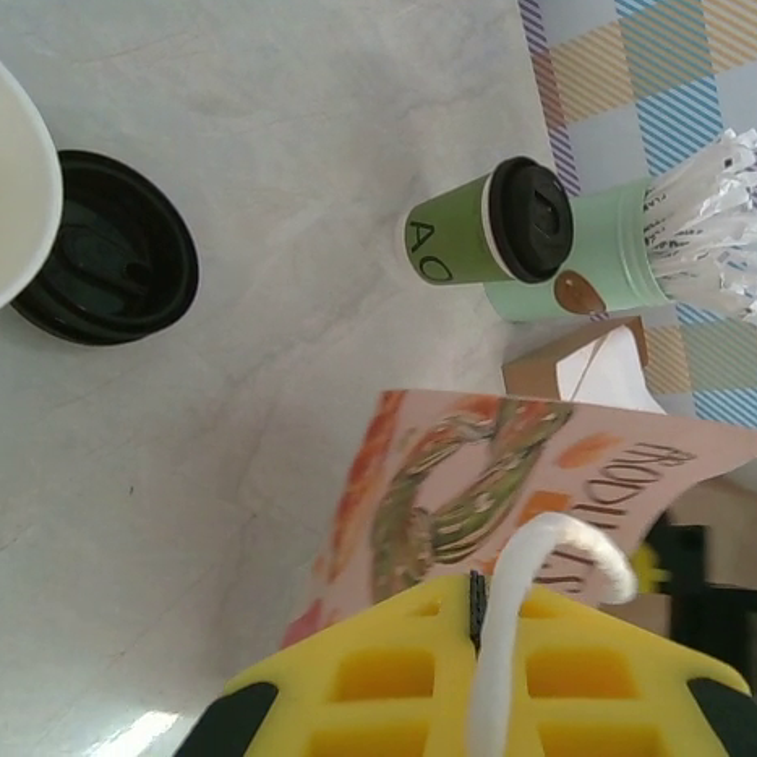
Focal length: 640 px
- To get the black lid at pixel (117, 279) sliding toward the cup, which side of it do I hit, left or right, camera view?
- Left
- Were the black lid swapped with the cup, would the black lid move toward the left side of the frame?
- No
